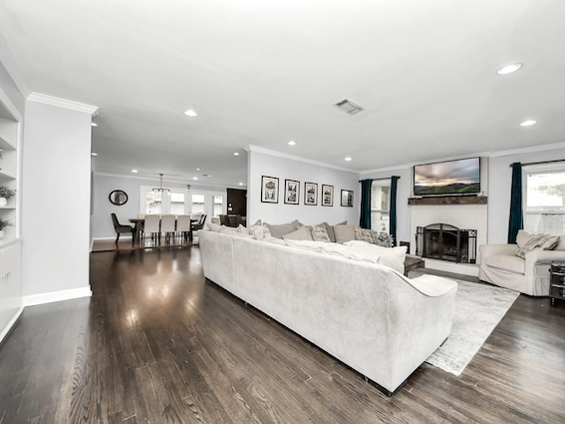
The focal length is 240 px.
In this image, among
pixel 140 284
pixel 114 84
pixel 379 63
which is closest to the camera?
pixel 379 63

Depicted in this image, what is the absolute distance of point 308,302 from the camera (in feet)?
6.42

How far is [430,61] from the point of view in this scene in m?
2.02

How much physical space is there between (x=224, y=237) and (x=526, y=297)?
432 centimetres

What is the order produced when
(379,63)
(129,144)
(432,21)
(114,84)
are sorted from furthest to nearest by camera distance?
(129,144) → (114,84) → (379,63) → (432,21)

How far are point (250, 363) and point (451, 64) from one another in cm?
294

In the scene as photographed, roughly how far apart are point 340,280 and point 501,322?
2.31m

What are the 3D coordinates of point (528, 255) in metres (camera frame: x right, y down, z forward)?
(3.62, 0.64, 3.52)

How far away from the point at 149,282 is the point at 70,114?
2.52 meters

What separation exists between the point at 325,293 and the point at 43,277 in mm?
3340

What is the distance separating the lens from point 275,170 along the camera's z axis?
17.3ft

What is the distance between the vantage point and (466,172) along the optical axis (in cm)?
516

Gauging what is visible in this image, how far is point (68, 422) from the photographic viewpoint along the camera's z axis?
1.26 meters

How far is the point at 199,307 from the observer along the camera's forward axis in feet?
9.26

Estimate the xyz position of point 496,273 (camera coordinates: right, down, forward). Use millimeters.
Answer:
(3493, 1005, 3902)

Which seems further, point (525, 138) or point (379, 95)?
point (525, 138)

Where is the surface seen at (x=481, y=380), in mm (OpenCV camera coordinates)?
(1385, 1169, 1663)

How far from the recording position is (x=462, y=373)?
1.73m

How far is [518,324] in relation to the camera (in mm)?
2556

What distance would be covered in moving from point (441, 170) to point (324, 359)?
536 centimetres

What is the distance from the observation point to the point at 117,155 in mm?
5937

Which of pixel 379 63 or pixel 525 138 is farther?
pixel 525 138

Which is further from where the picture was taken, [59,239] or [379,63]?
[59,239]
